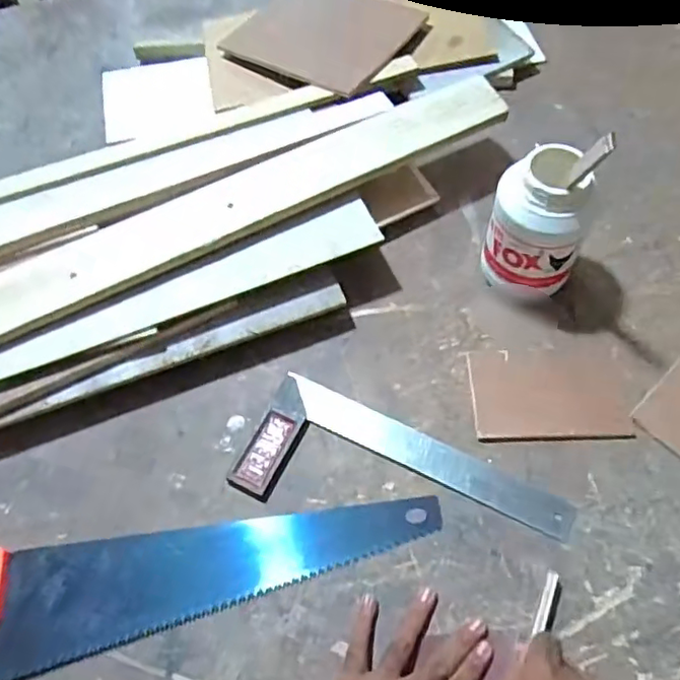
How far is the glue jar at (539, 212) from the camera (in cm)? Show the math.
Opposite edges: (559, 143), (519, 298)
True size ≈ 16.2 cm
Apparent size = √((559 - 519)² + (298 - 143)²) = 160 px
Focal length ≈ 610 px
Depth = focal length × true size / apparent size = 610 × 16.2 / 160 = 61.8 cm
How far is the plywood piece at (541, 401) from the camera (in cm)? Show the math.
Opposite edges: (471, 395), (625, 391)
True size ≈ 15.6 cm
Apparent size = √((625 - 471)² + (395 - 391)²) = 154 px
Depth = focal length × true size / apparent size = 610 × 15.6 / 154 = 61.8 cm
